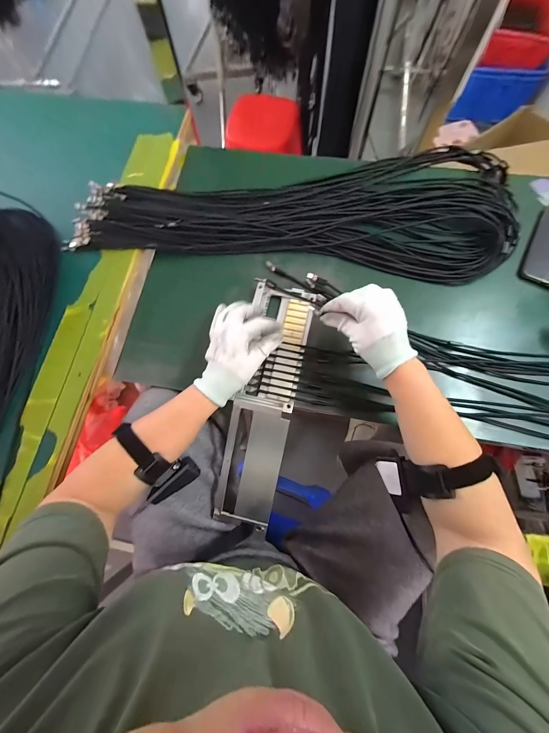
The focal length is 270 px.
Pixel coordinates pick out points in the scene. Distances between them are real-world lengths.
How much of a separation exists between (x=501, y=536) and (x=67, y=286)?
2.271 ft

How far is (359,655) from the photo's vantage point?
204 mm

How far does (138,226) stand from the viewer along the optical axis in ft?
1.614

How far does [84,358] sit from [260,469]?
0.326 meters

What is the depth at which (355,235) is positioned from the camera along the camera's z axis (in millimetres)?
468

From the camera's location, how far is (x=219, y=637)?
22.5 cm

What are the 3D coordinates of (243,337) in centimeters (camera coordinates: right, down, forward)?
(-4.2, -4.0, 37.2)

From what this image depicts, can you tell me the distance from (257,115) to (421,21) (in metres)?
0.641

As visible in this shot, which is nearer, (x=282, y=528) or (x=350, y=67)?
(x=282, y=528)

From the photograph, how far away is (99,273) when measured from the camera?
0.468 m

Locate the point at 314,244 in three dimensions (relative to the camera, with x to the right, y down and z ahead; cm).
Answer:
(7.0, -21.5, 47.8)

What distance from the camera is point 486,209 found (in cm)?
45.4

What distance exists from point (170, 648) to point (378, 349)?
33.0cm

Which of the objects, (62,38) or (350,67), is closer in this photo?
(350,67)

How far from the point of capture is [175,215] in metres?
0.500

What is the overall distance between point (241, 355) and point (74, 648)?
289 mm

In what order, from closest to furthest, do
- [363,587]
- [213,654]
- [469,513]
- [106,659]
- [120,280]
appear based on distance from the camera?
[106,659]
[213,654]
[469,513]
[363,587]
[120,280]

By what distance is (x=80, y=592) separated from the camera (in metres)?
0.228

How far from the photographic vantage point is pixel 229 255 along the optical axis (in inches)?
19.62

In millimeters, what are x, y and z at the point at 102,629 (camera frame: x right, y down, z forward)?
(-124, 189, 195)

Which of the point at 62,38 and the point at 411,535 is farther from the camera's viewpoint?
the point at 62,38

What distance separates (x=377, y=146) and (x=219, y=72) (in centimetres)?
88.8

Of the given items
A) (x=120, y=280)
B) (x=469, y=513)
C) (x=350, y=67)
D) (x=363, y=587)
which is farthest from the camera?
(x=350, y=67)
